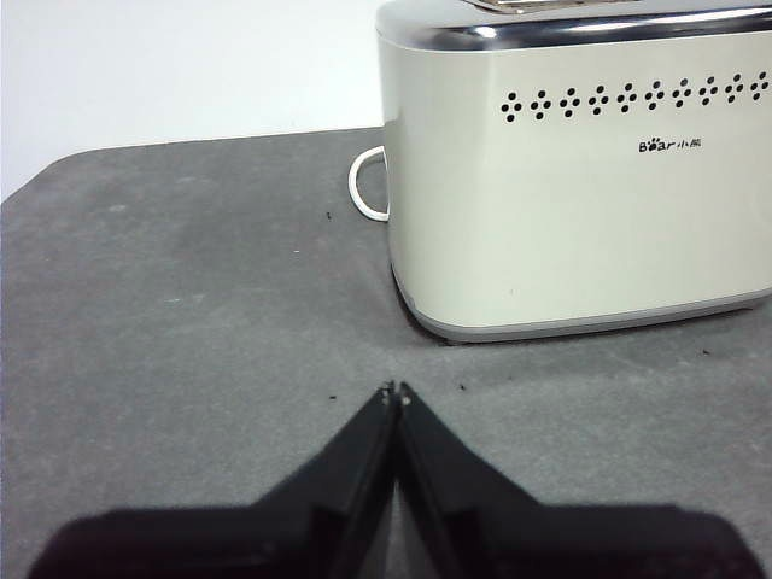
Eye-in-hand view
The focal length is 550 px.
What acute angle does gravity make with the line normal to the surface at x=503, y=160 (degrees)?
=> Roughly 89°.
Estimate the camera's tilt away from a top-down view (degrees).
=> Roughly 57°.
